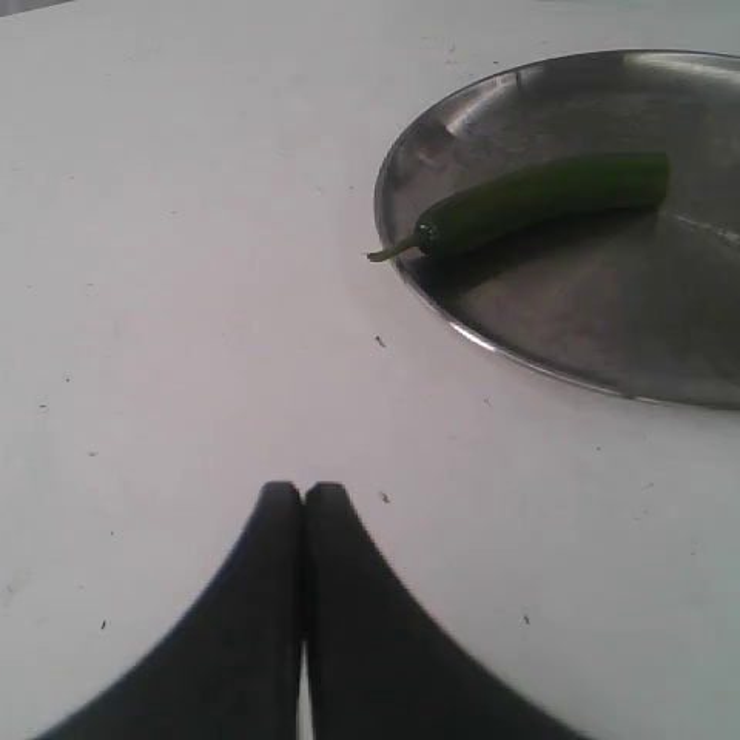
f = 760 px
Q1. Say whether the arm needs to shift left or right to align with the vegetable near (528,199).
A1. right

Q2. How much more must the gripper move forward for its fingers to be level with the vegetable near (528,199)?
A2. 238 mm

